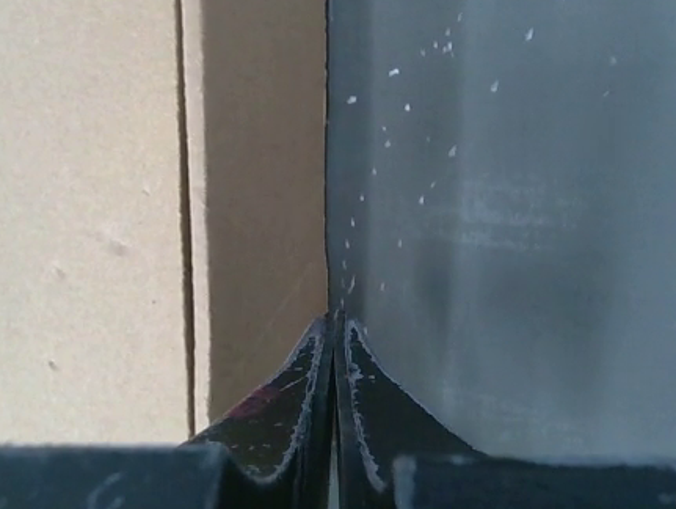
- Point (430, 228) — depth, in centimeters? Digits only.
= 18.0
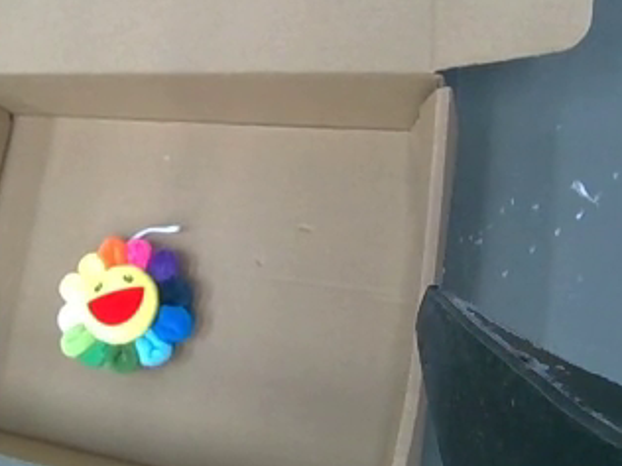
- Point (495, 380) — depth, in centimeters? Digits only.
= 11.5
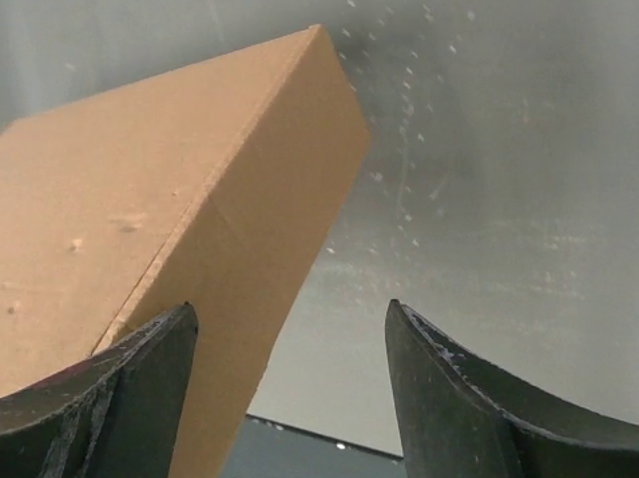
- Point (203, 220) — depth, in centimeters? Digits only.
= 16.1
